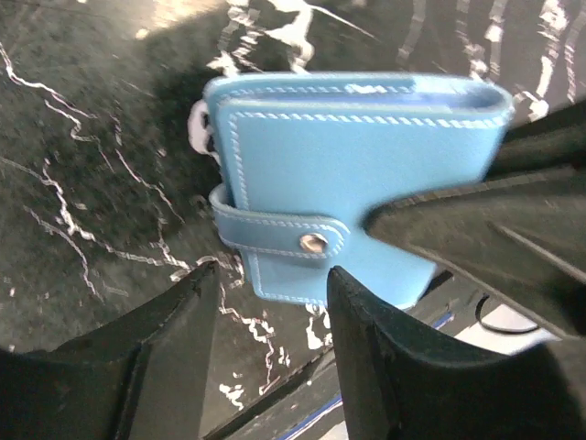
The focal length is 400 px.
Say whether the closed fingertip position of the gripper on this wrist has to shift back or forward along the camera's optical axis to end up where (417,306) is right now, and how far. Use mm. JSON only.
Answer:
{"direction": "forward", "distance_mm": 197}

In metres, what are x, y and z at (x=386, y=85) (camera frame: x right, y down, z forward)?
(0.023, -0.033, 0.099)

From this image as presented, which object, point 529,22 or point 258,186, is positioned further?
point 529,22

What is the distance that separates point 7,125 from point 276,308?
160 mm

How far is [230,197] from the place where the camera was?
0.125 m

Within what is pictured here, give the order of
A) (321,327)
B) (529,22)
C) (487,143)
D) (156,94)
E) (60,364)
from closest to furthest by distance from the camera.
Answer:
(60,364) → (487,143) → (156,94) → (529,22) → (321,327)

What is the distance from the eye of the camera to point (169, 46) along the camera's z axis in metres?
0.120

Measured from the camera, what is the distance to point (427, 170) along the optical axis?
109 millimetres

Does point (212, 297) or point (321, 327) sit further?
point (321, 327)

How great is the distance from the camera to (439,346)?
7.3cm

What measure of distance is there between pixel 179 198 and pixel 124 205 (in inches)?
0.82

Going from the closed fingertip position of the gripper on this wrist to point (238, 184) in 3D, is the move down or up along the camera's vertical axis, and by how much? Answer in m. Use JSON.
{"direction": "up", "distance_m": 0.030}

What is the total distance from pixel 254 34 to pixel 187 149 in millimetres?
46

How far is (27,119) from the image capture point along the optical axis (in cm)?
11.0

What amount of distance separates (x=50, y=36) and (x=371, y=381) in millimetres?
117

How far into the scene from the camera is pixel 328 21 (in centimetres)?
14.3

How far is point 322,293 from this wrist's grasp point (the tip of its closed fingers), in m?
0.026

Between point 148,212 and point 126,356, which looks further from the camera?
point 148,212

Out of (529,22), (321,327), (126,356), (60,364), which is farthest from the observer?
(321,327)

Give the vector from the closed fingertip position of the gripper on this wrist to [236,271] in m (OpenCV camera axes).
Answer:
(-0.019, 0.006, 0.044)

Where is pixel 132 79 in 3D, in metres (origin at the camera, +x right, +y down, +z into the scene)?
(-0.049, -0.043, 0.119)

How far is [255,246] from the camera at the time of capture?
137 mm

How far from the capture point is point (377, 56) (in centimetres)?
16.5

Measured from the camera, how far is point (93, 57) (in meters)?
0.110

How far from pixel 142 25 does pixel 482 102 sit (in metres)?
0.095

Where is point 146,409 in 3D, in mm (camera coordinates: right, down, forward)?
(-26, 33, 67)

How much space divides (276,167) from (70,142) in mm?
65
